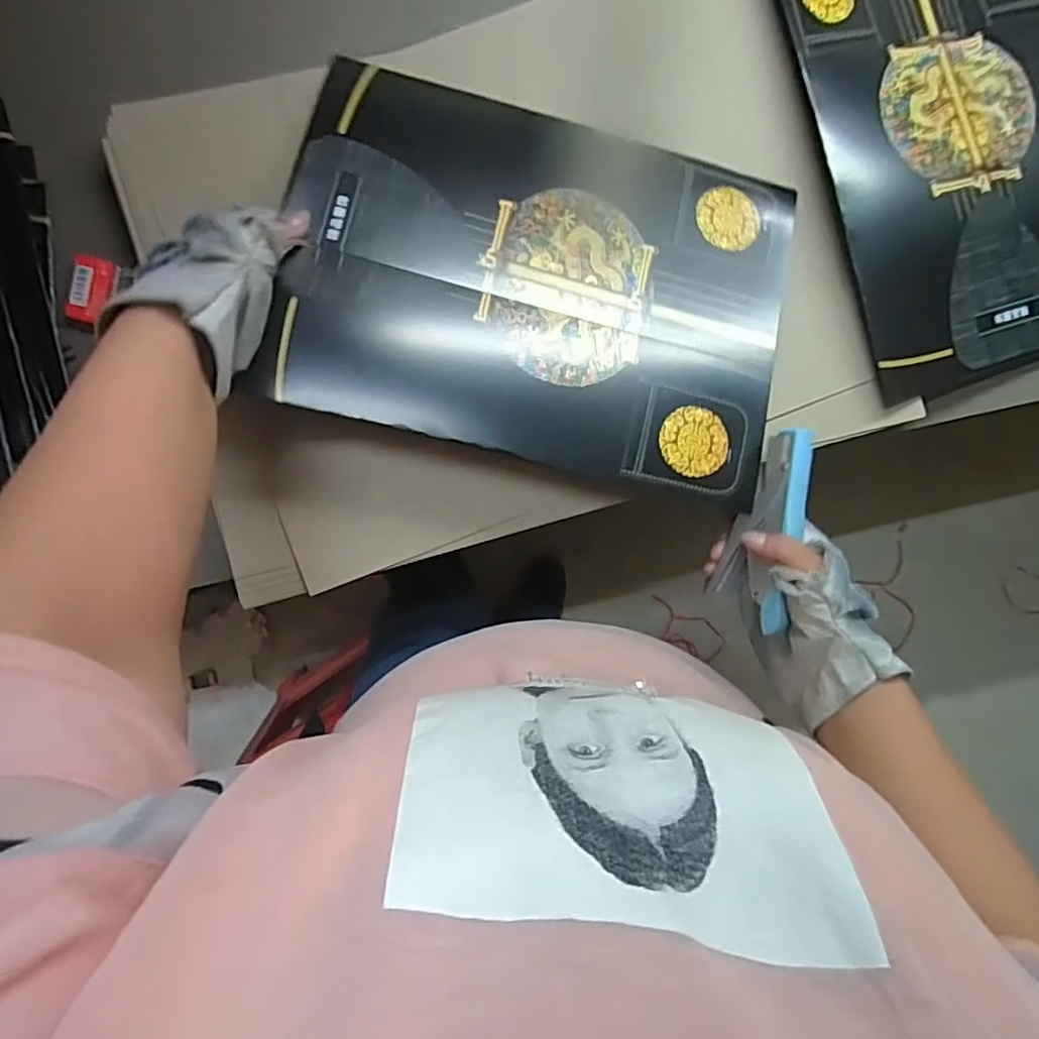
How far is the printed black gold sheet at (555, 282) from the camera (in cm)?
47.7
